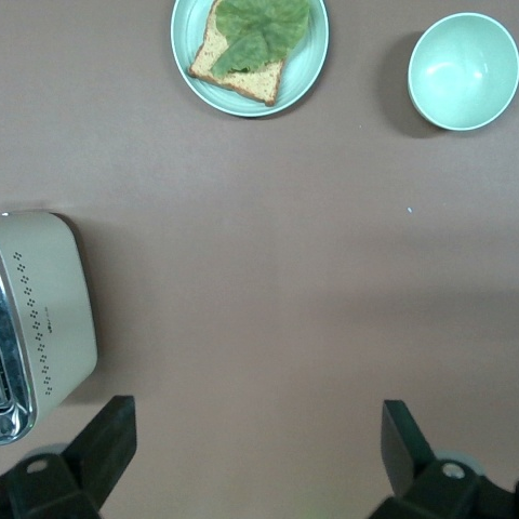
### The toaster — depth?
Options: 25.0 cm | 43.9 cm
43.9 cm

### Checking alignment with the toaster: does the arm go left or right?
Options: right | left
left

